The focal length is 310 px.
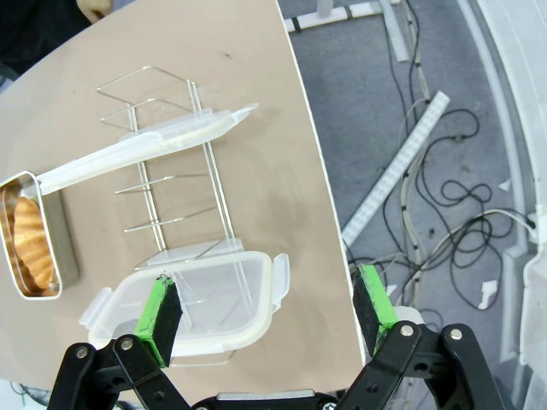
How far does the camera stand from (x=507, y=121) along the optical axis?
1.080 meters

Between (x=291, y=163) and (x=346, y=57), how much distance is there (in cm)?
102.4

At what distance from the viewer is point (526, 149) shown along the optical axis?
103.0 cm

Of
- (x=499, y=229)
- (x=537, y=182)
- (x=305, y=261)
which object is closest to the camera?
(x=305, y=261)

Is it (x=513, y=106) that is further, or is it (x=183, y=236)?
(x=513, y=106)

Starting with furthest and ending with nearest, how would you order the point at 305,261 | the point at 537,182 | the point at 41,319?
the point at 537,182, the point at 41,319, the point at 305,261

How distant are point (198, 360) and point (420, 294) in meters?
1.156

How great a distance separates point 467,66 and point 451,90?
0.160 metres

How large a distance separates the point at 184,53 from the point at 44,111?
25.4cm

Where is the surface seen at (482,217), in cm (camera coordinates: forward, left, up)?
(116.6, -92.4, -2.4)

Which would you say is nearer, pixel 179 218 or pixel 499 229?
pixel 179 218

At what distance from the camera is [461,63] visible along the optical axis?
1.080 m

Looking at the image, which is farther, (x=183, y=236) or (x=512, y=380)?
(x=512, y=380)

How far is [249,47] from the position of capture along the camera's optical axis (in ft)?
1.081

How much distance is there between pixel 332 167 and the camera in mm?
1226

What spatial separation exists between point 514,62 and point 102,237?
1522 millimetres

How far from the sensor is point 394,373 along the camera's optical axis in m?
0.072

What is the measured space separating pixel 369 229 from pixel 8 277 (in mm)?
1217

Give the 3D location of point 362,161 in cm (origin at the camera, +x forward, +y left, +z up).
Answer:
(120.5, -35.7, 20.1)

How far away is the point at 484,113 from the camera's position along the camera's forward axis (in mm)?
1102

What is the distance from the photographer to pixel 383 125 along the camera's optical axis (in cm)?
117.0

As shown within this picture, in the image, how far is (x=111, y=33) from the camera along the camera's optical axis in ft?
1.132

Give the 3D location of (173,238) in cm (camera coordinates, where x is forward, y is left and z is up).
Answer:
(37.4, 12.4, -3.3)
